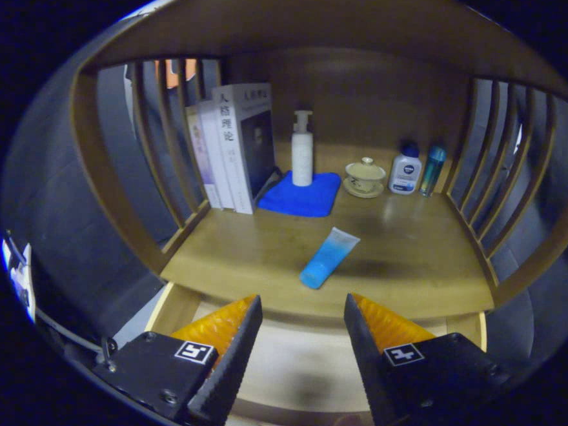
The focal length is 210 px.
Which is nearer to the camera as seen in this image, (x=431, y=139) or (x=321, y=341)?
(x=321, y=341)

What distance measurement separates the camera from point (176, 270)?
0.28m

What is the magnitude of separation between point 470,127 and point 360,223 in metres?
0.34

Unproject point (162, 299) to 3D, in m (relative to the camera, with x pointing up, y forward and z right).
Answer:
(-0.151, 0.258, -0.196)

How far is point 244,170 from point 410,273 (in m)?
0.32

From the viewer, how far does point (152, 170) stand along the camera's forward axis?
253mm

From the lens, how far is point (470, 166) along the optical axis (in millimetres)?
280

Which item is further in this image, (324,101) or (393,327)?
(324,101)

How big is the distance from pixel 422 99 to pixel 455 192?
246 millimetres

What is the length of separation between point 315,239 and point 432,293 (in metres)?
0.20

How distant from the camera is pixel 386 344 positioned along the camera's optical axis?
7.1cm

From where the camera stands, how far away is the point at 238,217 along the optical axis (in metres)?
0.39

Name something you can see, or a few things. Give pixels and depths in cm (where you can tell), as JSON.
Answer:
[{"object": "slim teal bottle", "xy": [432, 169], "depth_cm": 36.0}, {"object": "shelf board", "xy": [310, 19]}, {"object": "pulled-open drawer", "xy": [291, 368], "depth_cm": 24.0}, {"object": "folded blue cloth", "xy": [301, 194], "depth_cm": 40.6}, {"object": "saucer", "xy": [365, 192], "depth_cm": 39.1}, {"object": "dark blue cap", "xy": [409, 150], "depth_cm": 34.3}]

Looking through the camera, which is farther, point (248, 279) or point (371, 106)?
point (371, 106)

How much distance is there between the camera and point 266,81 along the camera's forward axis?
0.34m

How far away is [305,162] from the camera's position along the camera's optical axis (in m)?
0.41

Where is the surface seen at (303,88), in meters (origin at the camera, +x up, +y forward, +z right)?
(0.285, 0.342, 0.030)

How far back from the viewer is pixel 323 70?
0.30 metres
